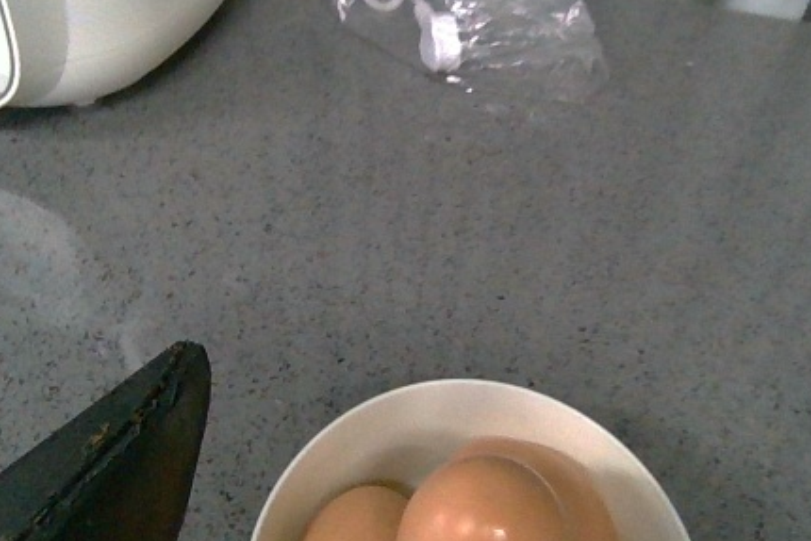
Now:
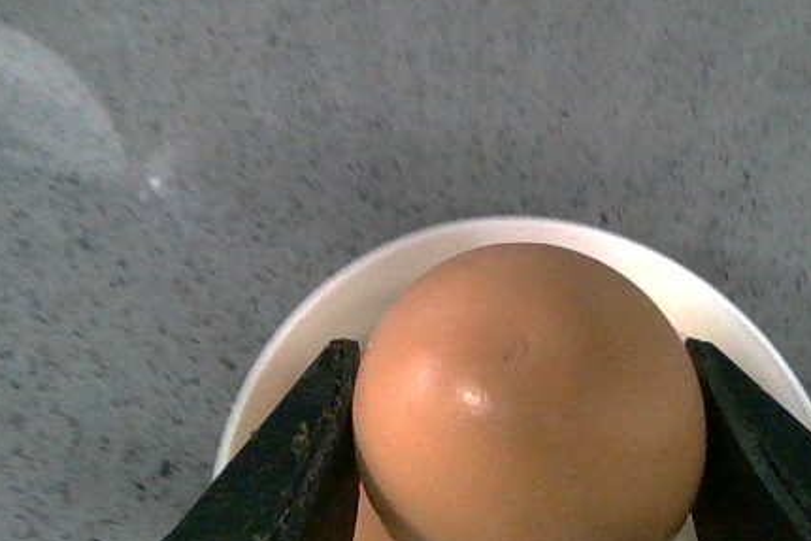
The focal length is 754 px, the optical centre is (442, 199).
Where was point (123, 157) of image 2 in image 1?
[141, 320]
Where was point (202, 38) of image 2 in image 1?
[209, 224]
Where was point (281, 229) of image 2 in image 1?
[272, 384]
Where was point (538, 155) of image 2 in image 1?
[480, 331]
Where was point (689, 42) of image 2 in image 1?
[598, 244]
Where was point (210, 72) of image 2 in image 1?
[215, 252]
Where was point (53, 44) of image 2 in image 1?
[83, 222]
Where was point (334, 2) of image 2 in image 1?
[318, 200]
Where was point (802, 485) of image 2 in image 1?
on the gripper
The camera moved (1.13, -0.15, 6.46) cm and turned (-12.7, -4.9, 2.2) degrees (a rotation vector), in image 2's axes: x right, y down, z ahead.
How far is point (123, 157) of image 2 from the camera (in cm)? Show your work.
Match in image 1: (141, 320)
Lens distortion: small
Corrected for the turn = (141, 320) rotated by (12.7, 4.9, -2.2) degrees = (218, 160)
Shift in x = 218 − 123 = 95 px
Pixels from centre = 218 − 442 = -224 px
Depth = (focal length × move right − pixels from centre × move ahead) ÷ shift = (754 × 1.13 − (-224) × 6.46) ÷ 95 = (852.02 − (-1447.04)) ÷ 95 = 2299.06 ÷ 95 = 24.2 cm
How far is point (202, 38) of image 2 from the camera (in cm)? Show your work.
Match in image 1: (209, 224)
Lens distortion: small
Corrected for the turn = (209, 224) rotated by (12.7, 4.9, -2.2) degrees = (273, 64)
Shift in x = 273 − 202 = 71 px
Pixels from centre = 273 − 442 = -169 px
Depth = (focal length × move right − pixels from centre × move ahead) ÷ shift = (754 × 1.13 − (-169) × 6.46) ÷ 71 = (852.02 − (-1091.74)) ÷ 71 = 1943.76 ÷ 71 = 27.4 cm
